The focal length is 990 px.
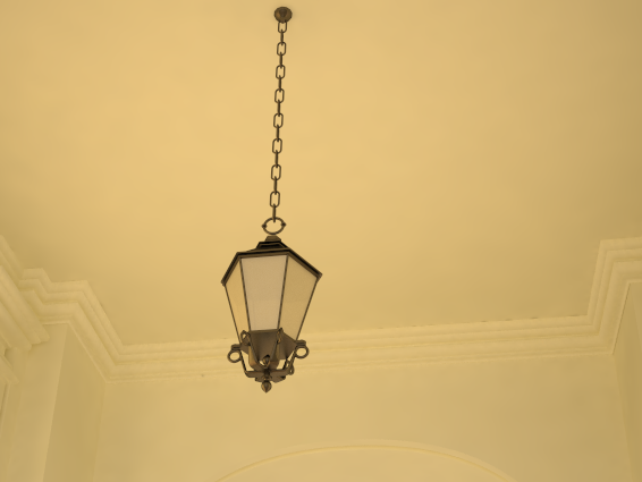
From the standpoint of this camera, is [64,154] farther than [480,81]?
Yes

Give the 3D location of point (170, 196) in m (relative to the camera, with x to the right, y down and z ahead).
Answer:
(-1.10, -0.31, 7.37)

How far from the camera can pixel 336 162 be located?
708 centimetres

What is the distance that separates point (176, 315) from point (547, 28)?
3.94m

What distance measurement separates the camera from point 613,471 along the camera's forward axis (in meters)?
7.80

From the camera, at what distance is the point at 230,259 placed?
26.0 ft

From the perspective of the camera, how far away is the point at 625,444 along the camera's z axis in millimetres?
7926

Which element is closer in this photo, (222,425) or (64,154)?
(64,154)

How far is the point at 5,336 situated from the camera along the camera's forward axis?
7.71 meters

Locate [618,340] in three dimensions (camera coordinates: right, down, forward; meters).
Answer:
(2.43, 0.82, 8.20)

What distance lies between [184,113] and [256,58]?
26.6 inches

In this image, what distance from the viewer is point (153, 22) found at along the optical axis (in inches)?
243

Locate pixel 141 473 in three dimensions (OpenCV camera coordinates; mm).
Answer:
(-1549, 1982, 8316)

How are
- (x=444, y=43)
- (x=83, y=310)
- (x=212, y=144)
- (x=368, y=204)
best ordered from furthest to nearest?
(x=83, y=310)
(x=368, y=204)
(x=212, y=144)
(x=444, y=43)

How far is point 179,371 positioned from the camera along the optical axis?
29.0 feet

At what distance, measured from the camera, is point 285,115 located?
674cm

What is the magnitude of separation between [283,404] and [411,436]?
116 centimetres

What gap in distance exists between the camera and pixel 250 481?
8581 mm

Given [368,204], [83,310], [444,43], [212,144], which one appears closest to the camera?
[444,43]

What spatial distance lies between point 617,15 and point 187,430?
15.5 ft

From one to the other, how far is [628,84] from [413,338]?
2968 millimetres

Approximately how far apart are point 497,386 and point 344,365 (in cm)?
133

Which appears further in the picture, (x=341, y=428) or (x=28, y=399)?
(x=341, y=428)
